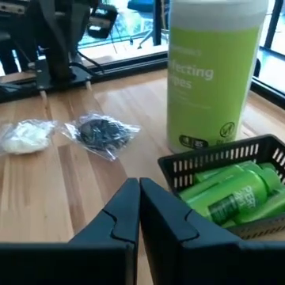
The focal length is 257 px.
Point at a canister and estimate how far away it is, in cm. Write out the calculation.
Pixel: (213, 71)
Edges: (167, 74), (251, 77)
Span in pixels = sqrt((251 - 167)^2 + (77 - 74)^2) = 84 px
Physical span: about 9.9 cm
Depth = focal length * physical span / span in pixels = 257 * 9.9 / 84 = 30.3 cm
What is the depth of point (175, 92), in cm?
33.3
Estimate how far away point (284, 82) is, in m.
2.265
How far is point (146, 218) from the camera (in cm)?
8.7
